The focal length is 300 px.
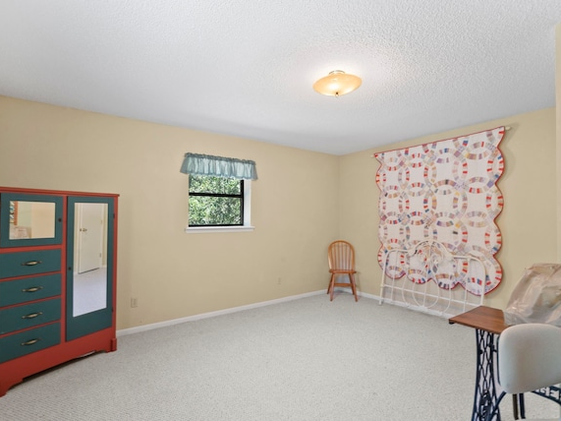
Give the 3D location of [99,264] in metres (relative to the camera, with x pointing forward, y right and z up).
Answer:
(2.82, -1.70, -0.50)

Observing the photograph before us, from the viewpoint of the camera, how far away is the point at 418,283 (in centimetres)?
413

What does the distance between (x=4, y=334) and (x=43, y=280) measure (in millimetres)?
426

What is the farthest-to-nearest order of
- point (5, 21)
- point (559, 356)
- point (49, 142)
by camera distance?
point (49, 142) → point (5, 21) → point (559, 356)

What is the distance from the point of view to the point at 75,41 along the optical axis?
1.87 m

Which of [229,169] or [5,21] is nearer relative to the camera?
[5,21]

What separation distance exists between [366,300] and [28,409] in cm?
400

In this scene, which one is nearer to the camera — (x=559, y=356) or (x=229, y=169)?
(x=559, y=356)

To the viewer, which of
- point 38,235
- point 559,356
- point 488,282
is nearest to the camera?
point 559,356

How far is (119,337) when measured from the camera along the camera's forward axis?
10.4 ft

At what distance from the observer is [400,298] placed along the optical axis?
4.36 metres

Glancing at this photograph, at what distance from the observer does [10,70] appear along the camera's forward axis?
225cm

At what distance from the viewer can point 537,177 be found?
3124mm

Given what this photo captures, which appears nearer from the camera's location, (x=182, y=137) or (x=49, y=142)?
(x=49, y=142)

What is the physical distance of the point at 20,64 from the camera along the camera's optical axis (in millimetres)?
2162

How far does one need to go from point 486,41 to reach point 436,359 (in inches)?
100

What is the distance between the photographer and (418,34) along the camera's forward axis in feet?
5.91

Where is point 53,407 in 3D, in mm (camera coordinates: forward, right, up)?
(2018, -1528, -1327)

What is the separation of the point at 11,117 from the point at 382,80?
329 cm

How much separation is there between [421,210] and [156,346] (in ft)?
11.8

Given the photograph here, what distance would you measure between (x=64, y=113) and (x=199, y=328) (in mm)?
2667

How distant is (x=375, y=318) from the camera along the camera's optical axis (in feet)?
12.5

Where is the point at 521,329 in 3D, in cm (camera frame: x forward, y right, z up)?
(130, 105, -51)
